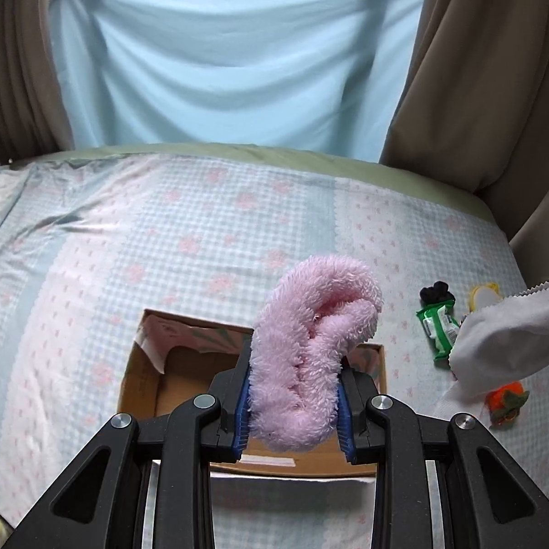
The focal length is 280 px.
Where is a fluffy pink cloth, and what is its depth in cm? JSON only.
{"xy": [317, 337], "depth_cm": 9.4}
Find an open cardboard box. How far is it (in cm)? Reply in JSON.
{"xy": [166, 378], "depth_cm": 36.9}
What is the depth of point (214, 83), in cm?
73.2
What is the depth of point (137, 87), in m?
0.709
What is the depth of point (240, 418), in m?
0.073
